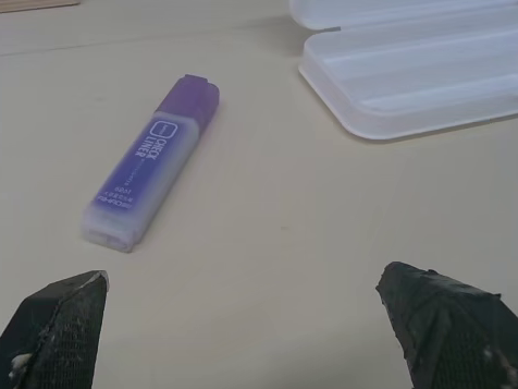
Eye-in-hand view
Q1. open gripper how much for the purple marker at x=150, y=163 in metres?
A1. 0.026 m or so.

